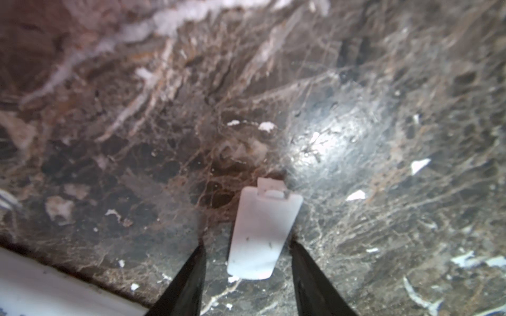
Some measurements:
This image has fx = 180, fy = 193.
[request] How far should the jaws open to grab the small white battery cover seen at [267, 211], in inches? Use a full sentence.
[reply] The real-world width of the small white battery cover seen at [267, 211] is close to 1.1 inches.
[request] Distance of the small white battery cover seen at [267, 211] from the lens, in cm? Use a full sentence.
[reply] In camera coordinates, the small white battery cover seen at [267, 211] has a depth of 8.3 centimeters.
